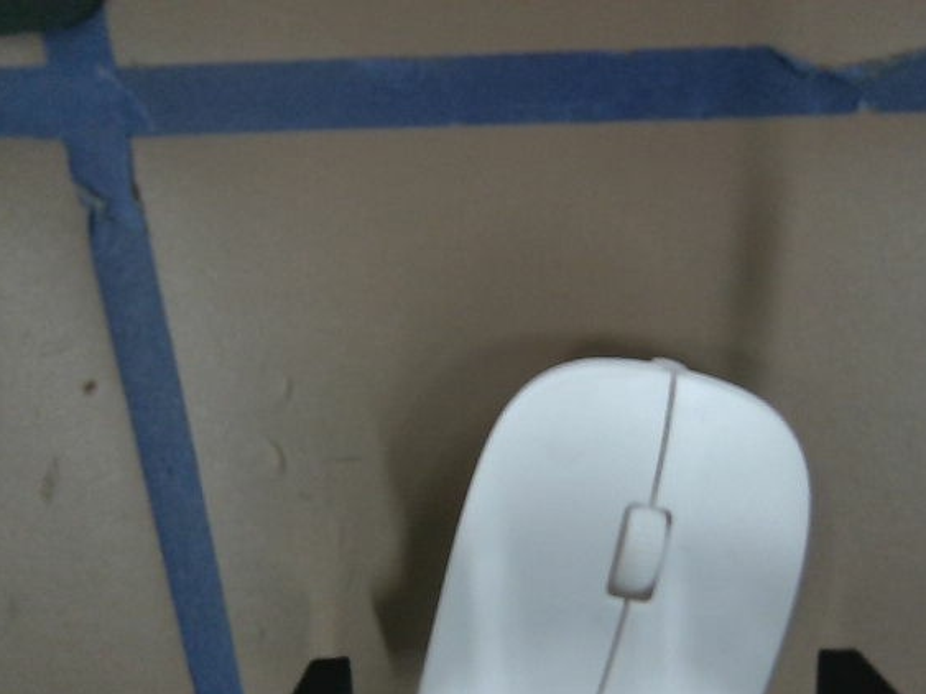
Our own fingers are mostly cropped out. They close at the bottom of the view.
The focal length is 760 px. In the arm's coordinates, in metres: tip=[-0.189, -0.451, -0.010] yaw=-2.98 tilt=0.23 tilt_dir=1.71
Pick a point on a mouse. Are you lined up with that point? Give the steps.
Mouse: pixel (620, 591)
Spot straight below the gripper: (581, 675)
Gap right in the image ~ 0.004 m
Gap up in the image ~ 0.038 m
Image right, in the arm's axes = (cos(yaw), sin(yaw)) = (cos(-2.98), sin(-2.98)) = (-0.987, -0.161)
Image up, in the arm's axes = (-sin(yaw), cos(yaw)) = (0.161, -0.987)
Move = gap right * image right + gap up * image up = 0.004 * (-0.987, -0.161) + 0.038 * (0.161, -0.987) = (0.002, -0.038) m
New position = tip + move = (-0.189, -0.451) + (0.002, -0.038) = (-0.187, -0.489) m
Distance to move = sqrt(0.002**2 + (-0.038)**2) = 0.038 m
Lined up (within 0.02 m)? 0.038 >= 0.02, so no
